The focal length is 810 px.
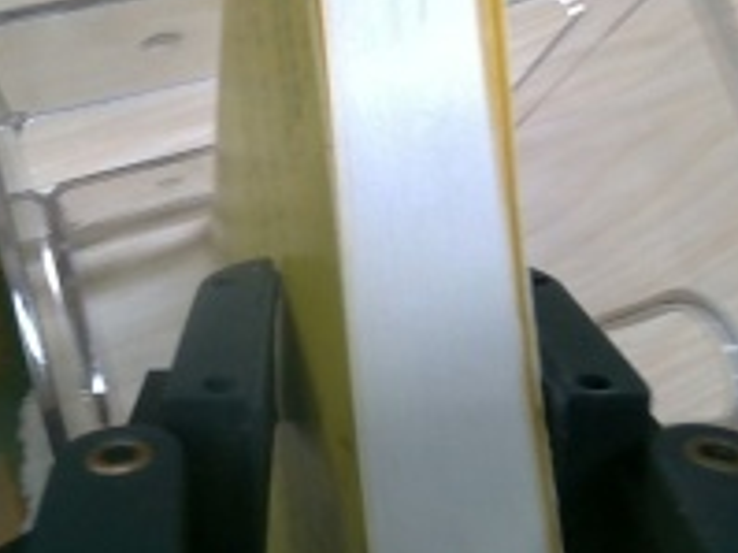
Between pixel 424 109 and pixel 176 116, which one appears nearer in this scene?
pixel 424 109

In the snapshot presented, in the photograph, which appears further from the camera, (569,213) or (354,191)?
(569,213)

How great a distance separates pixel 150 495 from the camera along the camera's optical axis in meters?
0.064

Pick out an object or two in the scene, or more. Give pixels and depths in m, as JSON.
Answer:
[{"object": "yellow book", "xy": [420, 202], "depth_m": 0.075}]

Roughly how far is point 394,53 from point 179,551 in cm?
4.8

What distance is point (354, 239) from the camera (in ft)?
0.241

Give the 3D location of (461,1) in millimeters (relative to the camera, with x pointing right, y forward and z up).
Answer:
(9, 77, 26)

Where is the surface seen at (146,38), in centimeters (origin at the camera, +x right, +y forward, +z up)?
(-4.9, 17.3, 5.2)

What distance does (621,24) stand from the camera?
21.6cm

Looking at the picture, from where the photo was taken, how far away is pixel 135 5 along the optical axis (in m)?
0.159

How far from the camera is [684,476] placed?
0.233ft

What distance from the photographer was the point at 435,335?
0.242 ft

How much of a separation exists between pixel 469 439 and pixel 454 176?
0.024 m

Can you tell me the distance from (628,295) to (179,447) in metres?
0.289

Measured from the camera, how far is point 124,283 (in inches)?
11.06

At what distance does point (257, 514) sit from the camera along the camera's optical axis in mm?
76

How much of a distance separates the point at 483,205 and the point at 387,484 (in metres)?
0.027
